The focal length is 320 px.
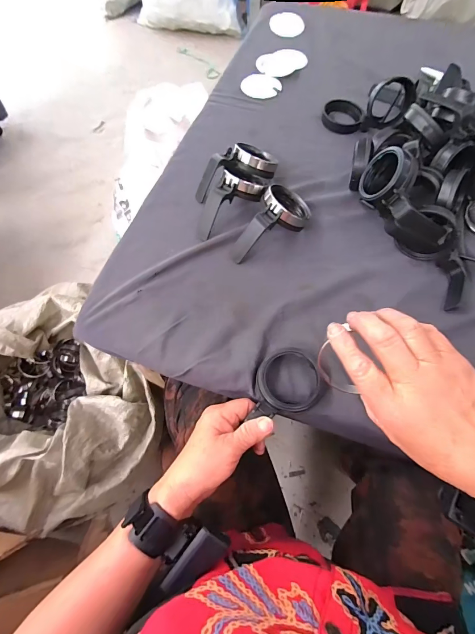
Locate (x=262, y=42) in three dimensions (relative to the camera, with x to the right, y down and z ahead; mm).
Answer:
(53, -583, 672)

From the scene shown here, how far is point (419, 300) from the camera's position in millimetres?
409

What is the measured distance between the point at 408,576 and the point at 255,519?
0.593 ft

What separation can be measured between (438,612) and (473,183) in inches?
20.05

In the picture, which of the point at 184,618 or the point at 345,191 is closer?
the point at 184,618

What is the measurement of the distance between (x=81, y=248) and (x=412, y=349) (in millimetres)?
1079

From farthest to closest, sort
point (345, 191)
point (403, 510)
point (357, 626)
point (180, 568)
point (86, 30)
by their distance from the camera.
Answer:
point (86, 30) > point (345, 191) > point (403, 510) > point (180, 568) > point (357, 626)

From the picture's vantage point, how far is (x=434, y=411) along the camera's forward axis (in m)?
0.214

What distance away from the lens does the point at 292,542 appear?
0.382 m

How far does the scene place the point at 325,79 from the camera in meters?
0.635

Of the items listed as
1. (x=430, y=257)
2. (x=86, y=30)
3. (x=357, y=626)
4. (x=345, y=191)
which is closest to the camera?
(x=357, y=626)

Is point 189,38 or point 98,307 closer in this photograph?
point 98,307

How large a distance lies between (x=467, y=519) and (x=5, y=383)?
0.910 metres

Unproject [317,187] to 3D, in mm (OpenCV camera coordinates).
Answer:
(123, -200, 491)

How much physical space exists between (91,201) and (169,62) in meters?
1.003

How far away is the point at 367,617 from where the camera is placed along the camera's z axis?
0.258 metres

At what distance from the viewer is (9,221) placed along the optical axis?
1093mm

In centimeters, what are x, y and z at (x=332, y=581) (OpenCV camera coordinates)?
(7.9, 22.2, 26.8)

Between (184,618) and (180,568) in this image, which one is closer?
(184,618)

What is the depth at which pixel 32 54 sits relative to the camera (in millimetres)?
1326

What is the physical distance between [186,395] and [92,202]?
3.280 feet

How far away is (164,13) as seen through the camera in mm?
1595

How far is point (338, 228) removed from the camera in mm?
463
